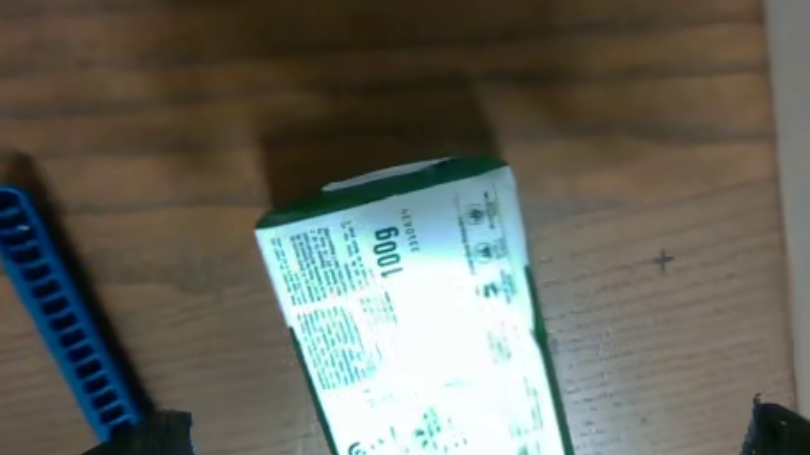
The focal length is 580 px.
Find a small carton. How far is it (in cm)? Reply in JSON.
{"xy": [417, 349], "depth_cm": 12.7}
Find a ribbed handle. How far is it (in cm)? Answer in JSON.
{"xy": [55, 308], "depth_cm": 13.9}
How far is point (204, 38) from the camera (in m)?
0.13
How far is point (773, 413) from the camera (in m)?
0.09
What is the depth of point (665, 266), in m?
0.16
